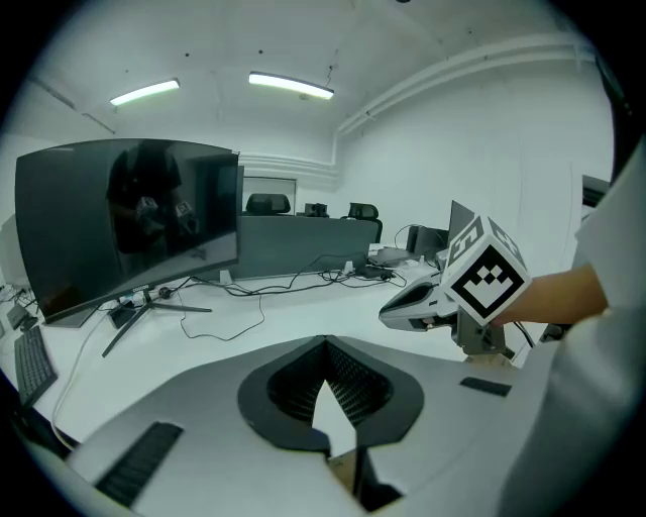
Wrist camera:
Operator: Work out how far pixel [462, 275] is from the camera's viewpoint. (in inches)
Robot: 4.0 inches.
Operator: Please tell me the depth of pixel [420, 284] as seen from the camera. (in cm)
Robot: 20.7 centimeters.
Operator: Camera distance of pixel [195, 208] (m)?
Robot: 0.332 meters.
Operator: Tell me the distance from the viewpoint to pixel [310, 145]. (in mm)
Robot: 2847 millimeters.
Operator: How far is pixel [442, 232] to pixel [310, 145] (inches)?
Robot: 123.9 inches.
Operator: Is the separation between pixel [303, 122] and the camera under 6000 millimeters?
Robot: Yes.
